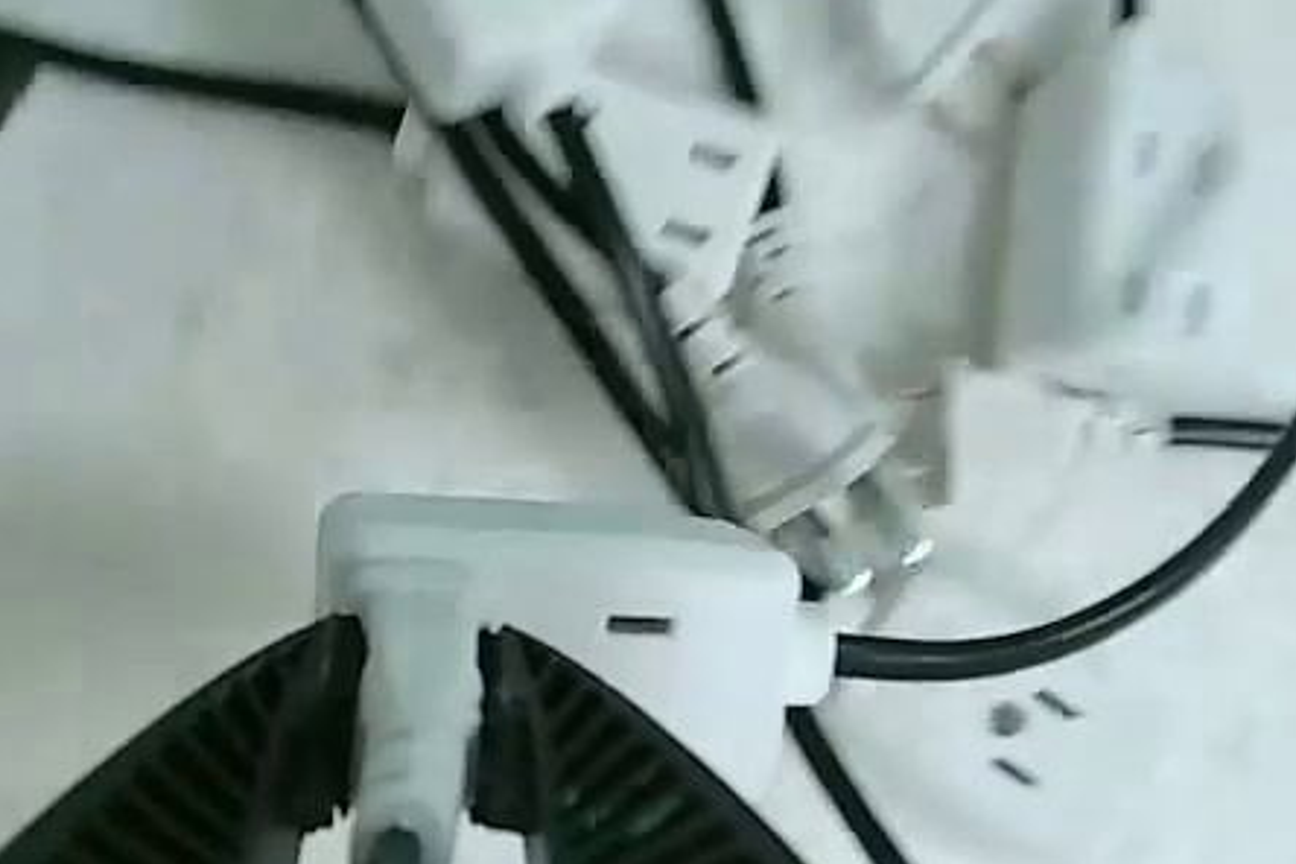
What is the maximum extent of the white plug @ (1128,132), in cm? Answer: 5.3
